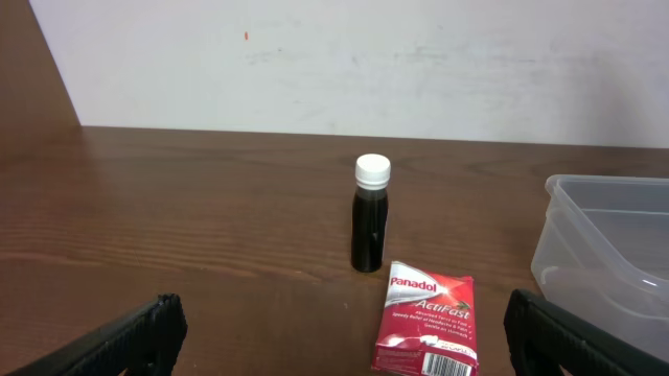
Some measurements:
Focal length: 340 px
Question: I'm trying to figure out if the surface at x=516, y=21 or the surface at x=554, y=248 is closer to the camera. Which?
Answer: The surface at x=554, y=248 is nearer the lens.

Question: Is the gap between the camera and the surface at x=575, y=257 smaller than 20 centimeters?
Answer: nope

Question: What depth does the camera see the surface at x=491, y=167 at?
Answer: The camera is 51.6 centimeters from the surface at x=491, y=167.

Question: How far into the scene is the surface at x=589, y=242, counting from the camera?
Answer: Looks like 23.9 centimeters.

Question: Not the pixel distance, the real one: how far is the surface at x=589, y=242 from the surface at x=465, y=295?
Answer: It's about 9.4 centimeters.

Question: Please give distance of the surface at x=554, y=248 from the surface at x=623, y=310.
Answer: Roughly 7.4 centimeters in a straight line.

